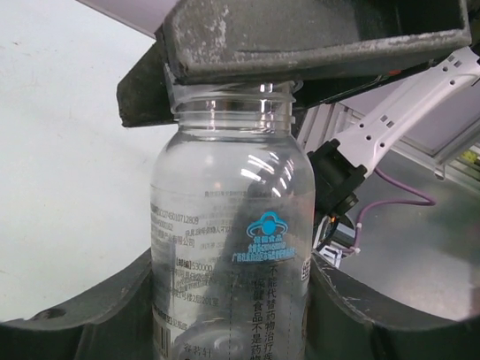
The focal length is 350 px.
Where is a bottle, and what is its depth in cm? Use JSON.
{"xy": [232, 183], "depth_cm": 8.9}
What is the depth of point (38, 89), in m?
0.546
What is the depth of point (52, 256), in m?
0.422
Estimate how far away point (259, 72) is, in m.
0.080
